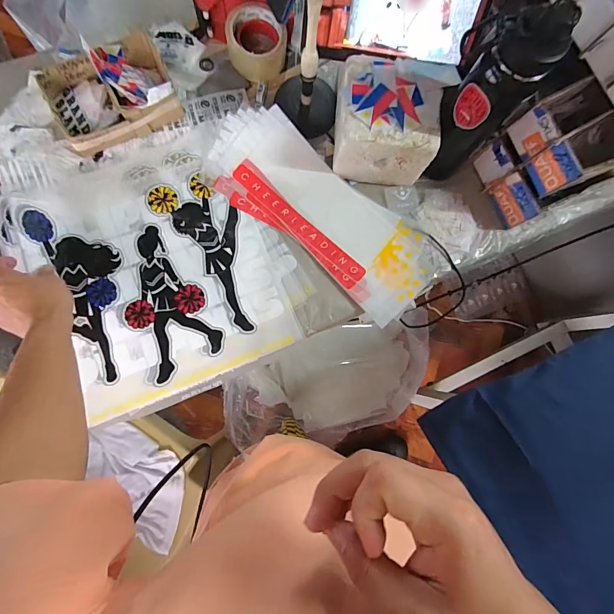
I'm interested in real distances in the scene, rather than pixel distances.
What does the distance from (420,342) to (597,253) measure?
0.76 meters

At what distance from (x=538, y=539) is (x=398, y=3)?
74.0 centimetres

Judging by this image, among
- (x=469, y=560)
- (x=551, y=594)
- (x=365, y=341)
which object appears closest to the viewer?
(x=469, y=560)

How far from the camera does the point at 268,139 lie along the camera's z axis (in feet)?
1.94

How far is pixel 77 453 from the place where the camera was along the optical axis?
34.3cm

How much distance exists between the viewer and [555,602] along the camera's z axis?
17.78 inches

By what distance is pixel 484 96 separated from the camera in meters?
0.45

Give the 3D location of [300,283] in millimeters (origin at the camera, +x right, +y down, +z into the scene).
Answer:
(-11, -38, 586)

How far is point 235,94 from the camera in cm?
62.3

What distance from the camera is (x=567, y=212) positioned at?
656 mm

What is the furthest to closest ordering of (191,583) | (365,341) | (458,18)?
(365,341), (458,18), (191,583)

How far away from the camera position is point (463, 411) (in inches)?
18.48

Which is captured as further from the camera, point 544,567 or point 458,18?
point 458,18

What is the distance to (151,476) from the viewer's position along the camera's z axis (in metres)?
0.83

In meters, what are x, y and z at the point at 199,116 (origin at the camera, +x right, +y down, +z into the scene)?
(-0.184, -0.327, 0.616)

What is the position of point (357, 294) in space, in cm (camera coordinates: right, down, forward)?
(8.3, -2.0, 58.8)

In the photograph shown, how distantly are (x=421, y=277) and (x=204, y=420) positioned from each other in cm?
101.2

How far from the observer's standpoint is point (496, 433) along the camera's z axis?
1.503 ft

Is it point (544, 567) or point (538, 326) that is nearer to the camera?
point (544, 567)

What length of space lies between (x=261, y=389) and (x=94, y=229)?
594 mm

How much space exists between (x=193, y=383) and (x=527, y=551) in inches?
19.63

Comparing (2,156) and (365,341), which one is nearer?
(2,156)
